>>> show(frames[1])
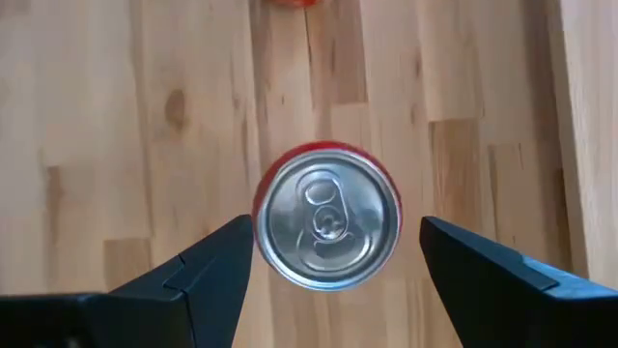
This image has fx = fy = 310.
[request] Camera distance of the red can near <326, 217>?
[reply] ~11.8 cm
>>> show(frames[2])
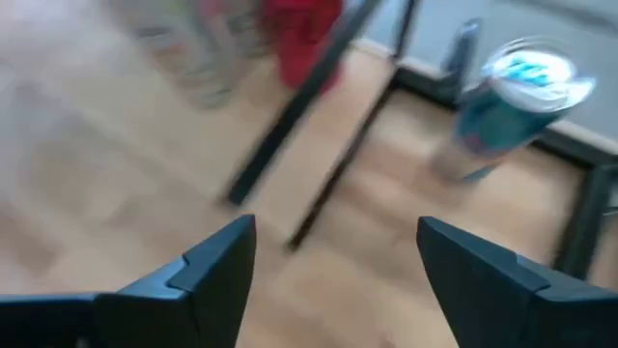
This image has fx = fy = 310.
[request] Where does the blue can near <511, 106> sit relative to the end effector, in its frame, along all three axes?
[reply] right 10.7 cm; up 2.9 cm; forward 9.3 cm
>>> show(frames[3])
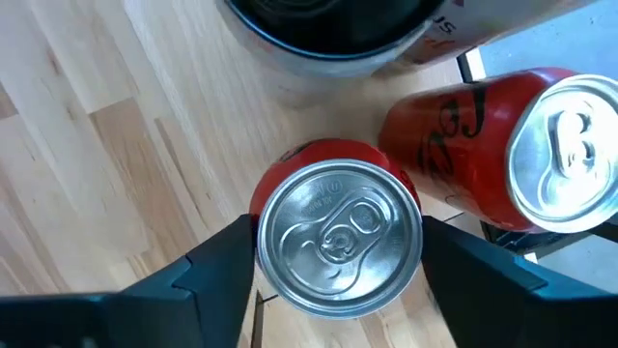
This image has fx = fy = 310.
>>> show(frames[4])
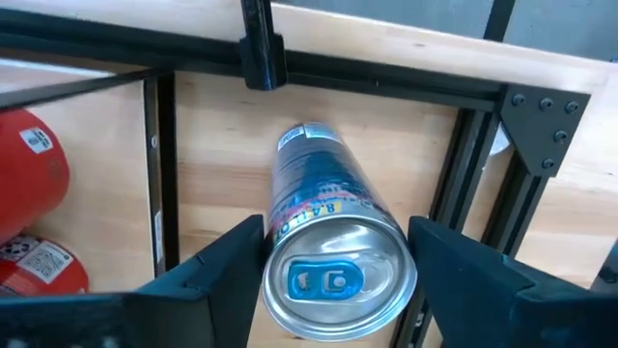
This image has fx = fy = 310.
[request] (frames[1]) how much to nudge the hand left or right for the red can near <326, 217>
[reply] left 0.6 cm
